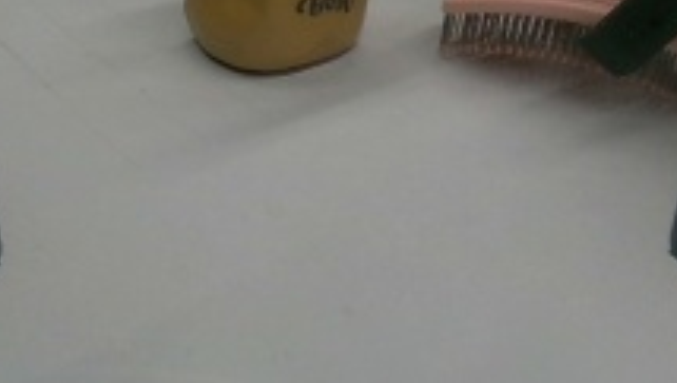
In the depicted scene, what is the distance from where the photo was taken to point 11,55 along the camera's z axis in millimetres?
293

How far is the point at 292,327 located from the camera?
18.9cm

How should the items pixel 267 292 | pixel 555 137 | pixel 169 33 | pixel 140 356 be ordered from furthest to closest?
pixel 169 33 → pixel 555 137 → pixel 267 292 → pixel 140 356

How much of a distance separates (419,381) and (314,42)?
0.17m

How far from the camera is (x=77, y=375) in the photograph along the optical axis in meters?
0.17

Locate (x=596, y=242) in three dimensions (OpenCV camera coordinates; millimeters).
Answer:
(86, 17, 234)

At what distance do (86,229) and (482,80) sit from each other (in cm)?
19.2

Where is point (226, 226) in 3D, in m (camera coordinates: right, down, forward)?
(-0.036, 0.011, 0.219)

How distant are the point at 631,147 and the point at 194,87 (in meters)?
0.18

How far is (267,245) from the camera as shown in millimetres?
215

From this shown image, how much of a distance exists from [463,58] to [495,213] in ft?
0.40

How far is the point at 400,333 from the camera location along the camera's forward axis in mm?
192

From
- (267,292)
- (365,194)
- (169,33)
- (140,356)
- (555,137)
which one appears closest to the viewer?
(140,356)

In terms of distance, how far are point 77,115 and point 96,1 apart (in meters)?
0.12

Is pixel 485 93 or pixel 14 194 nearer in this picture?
pixel 14 194

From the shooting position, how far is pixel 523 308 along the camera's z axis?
8.08 inches

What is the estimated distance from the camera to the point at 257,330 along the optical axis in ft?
0.61

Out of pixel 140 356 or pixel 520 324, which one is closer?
pixel 140 356

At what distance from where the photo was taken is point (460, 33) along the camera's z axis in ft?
1.09

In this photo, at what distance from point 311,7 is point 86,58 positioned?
0.338 ft

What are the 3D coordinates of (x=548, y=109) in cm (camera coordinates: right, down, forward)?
(9.2, -3.6, 30.5)

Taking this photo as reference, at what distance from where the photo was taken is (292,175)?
24.4cm
